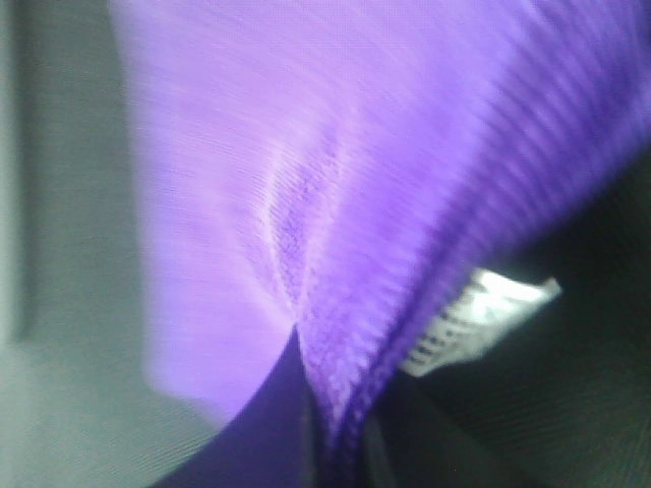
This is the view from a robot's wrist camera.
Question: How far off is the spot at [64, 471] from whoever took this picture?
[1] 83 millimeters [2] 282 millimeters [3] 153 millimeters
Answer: 2

